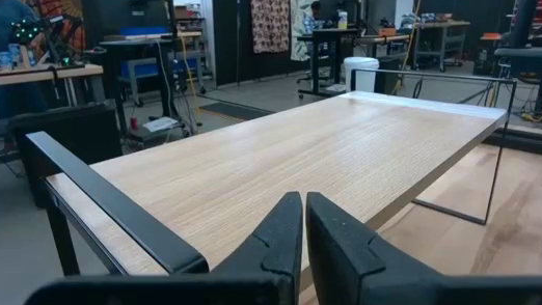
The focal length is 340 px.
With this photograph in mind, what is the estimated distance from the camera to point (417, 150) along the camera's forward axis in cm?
26.6

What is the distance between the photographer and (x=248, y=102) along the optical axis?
465.5cm

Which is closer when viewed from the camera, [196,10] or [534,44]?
[534,44]

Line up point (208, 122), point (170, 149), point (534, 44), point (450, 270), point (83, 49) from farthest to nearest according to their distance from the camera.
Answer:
point (208, 122) > point (83, 49) > point (534, 44) > point (450, 270) > point (170, 149)

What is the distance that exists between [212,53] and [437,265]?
214.96 inches

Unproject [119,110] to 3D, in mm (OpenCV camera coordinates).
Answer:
(-1429, -399, 3173)

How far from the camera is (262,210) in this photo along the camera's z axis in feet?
0.631

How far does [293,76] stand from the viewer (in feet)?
20.392

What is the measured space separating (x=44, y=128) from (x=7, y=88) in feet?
1.890

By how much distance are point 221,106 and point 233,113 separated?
441 mm

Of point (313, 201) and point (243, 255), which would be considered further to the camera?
point (313, 201)

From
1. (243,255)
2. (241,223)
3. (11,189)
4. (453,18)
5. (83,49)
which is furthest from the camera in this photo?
(453,18)

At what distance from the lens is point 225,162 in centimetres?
25.9

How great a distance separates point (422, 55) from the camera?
199.09 inches

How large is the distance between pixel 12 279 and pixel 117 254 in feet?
6.352

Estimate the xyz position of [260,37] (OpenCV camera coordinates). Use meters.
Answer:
(-0.186, -1.950, 5.683)

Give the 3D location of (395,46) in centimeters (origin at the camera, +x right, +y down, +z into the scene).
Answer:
(187.9, -161.4, 504.7)

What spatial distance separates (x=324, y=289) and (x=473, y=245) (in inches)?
14.88

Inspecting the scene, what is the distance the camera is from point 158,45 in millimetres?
3153

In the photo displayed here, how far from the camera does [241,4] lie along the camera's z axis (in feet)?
17.677

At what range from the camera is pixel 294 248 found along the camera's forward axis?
69 millimetres

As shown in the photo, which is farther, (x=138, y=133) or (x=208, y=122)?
(x=208, y=122)

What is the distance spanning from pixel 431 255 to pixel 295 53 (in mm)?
5952
